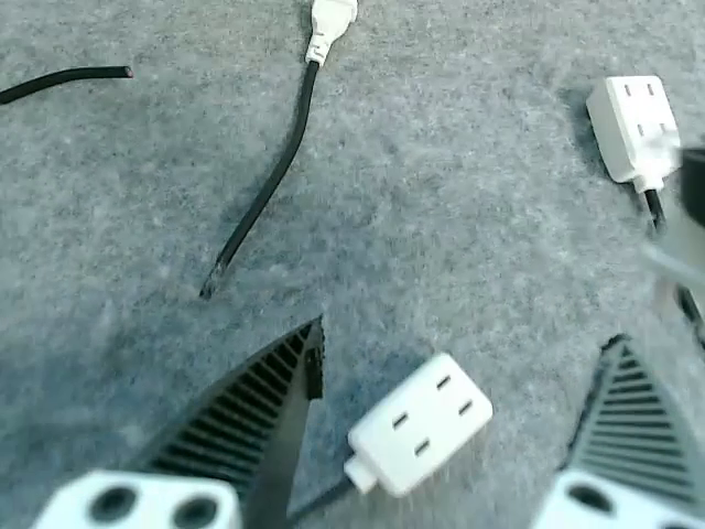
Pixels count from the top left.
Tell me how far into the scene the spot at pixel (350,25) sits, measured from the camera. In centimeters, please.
Roughly 23.2 cm.
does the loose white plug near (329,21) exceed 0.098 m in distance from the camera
Yes.
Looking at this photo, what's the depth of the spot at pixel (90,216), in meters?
Roughly 0.211 m.
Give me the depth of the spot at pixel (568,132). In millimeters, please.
Roughly 197 mm.
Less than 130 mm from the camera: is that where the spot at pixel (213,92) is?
No.
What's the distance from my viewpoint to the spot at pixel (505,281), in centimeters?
Roughly 17.8 cm.
